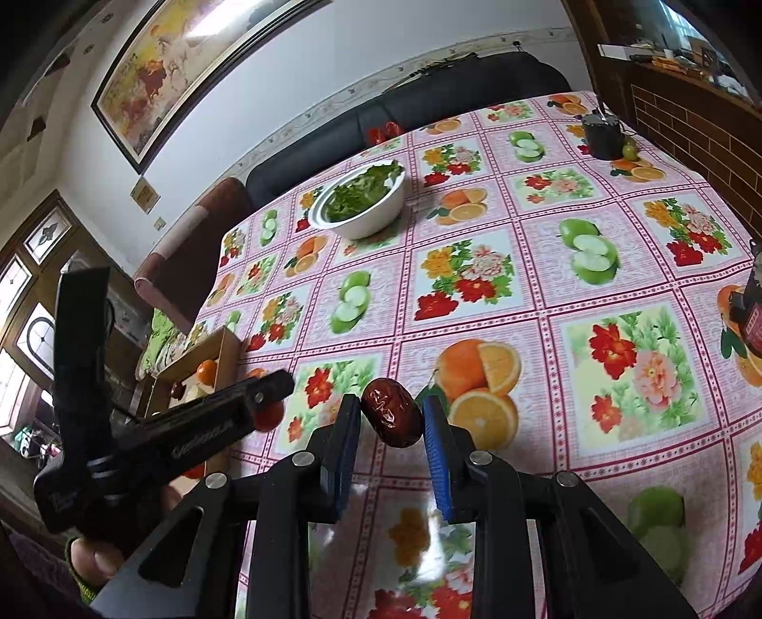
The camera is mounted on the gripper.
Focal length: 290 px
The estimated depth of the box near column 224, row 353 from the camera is 33.1 centimeters.
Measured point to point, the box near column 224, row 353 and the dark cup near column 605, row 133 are 56.9 centimeters apart.
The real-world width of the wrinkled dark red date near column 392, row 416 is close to 2.1 centimeters.
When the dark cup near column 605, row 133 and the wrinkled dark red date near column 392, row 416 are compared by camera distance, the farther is the dark cup.
